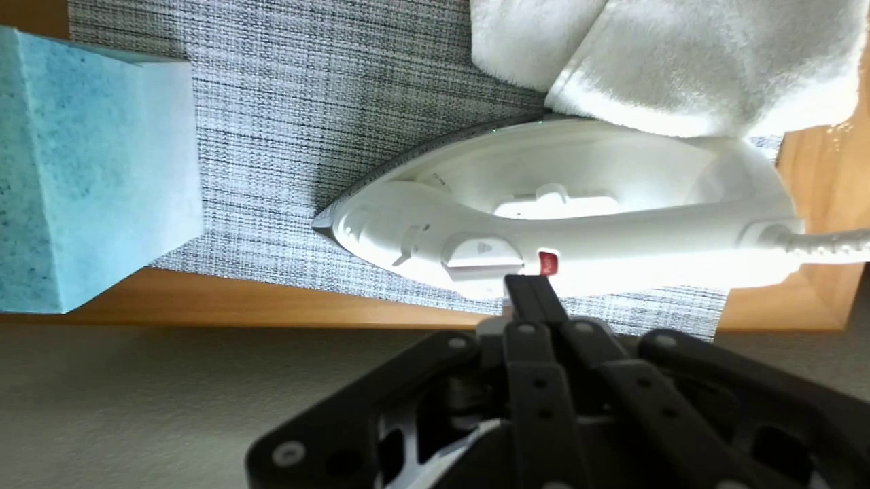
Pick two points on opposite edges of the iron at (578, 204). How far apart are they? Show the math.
Actual size ~ 24.1 cm
Edges: (321, 212), (790, 199)
Size in the image = sqrt((790 - 321)**2 + (212 - 199)**2) = 469 px
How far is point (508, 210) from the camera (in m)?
0.268
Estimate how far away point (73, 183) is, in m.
0.204
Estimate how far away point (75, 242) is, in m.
0.208
